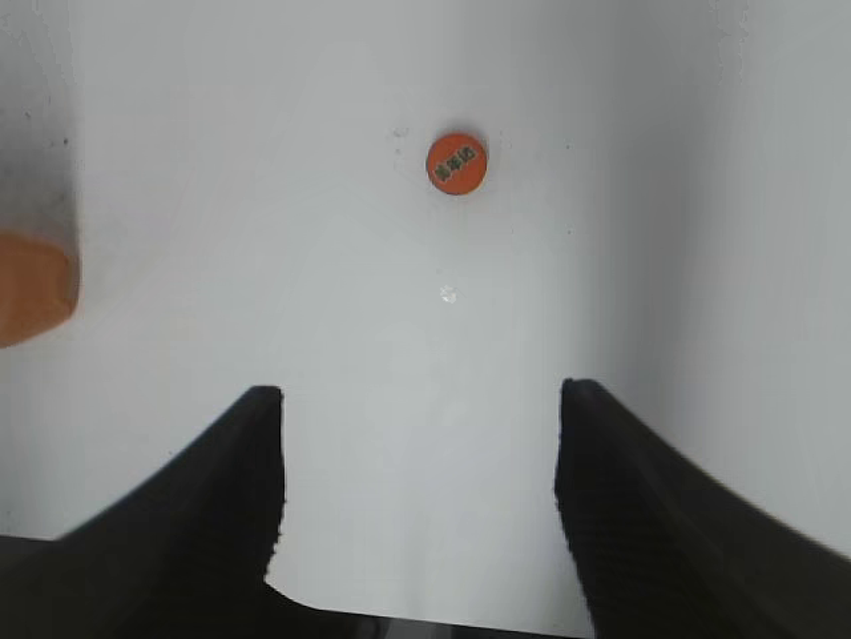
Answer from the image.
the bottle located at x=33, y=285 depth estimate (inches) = 13
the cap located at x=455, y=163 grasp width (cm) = 3
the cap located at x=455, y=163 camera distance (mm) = 299
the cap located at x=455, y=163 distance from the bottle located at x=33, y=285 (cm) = 22
